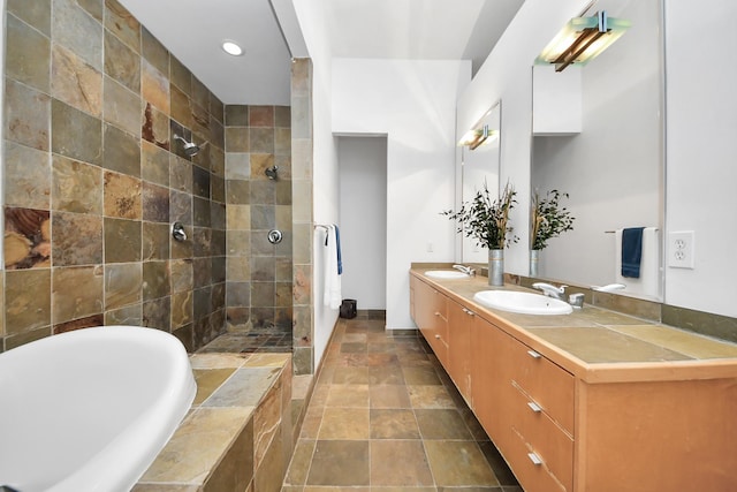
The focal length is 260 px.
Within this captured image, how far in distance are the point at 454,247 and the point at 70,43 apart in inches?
121

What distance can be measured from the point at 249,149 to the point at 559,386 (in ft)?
10.2

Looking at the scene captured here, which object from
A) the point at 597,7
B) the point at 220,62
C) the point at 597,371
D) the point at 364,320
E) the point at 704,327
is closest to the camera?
the point at 597,371

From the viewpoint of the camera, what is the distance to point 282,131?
281 centimetres

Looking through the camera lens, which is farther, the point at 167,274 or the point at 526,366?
the point at 167,274

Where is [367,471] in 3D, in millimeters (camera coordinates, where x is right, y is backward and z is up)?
(-3, -1219, -1046)

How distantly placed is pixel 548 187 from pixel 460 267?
117 cm

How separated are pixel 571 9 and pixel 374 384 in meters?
2.50

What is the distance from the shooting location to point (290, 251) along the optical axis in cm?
287

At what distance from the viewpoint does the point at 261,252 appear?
287 centimetres

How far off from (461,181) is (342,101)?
1480 millimetres

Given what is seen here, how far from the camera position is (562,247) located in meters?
1.41

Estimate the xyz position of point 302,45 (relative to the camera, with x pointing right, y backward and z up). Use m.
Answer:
(-0.42, -1.66, 1.26)

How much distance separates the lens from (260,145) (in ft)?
9.23

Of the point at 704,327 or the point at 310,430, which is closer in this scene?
the point at 704,327

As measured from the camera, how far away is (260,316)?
2.89m

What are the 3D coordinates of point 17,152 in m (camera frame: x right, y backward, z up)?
(-1.54, -1.15, 0.41)

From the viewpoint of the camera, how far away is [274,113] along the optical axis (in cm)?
281

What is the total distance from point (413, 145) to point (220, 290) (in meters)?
2.56

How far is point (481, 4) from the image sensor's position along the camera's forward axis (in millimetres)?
2051

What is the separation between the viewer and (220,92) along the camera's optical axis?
8.59 feet

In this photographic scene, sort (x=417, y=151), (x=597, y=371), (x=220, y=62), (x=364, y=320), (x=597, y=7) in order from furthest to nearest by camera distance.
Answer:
1. (x=364, y=320)
2. (x=417, y=151)
3. (x=220, y=62)
4. (x=597, y=7)
5. (x=597, y=371)
